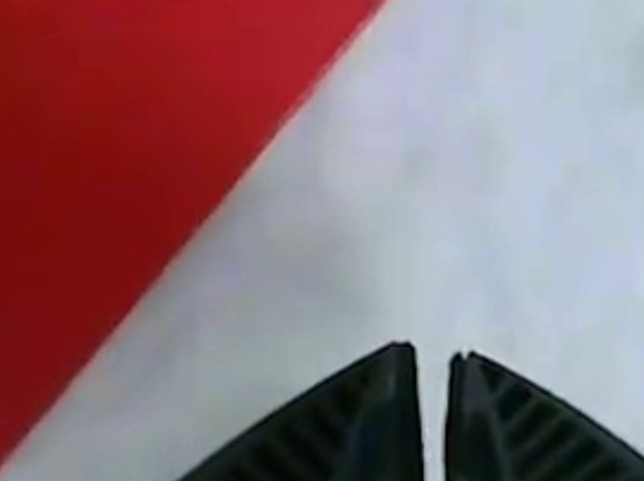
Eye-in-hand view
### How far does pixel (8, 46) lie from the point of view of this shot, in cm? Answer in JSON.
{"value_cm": 13.4}

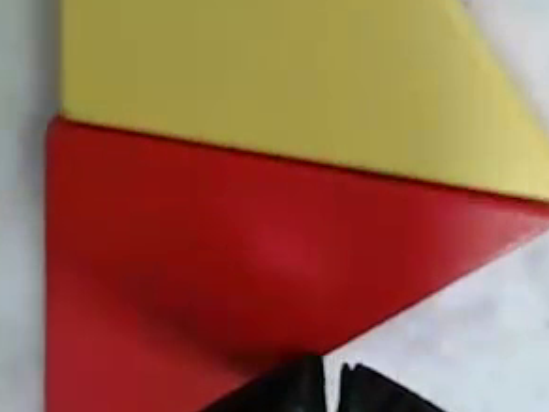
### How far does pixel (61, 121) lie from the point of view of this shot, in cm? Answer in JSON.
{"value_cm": 11.5}

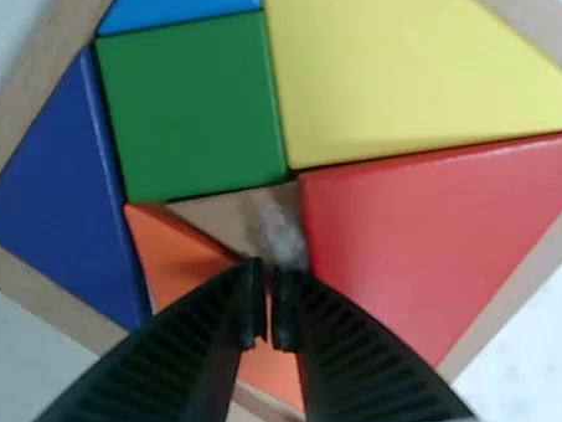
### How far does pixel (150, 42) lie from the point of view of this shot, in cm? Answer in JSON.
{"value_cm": 11.3}

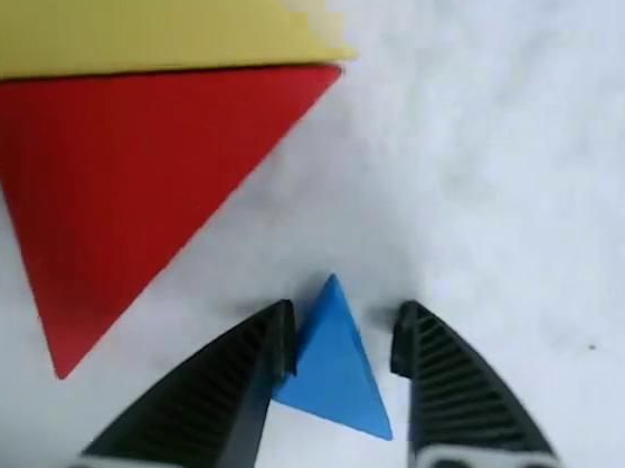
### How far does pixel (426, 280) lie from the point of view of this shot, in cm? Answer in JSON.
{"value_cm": 11.5}

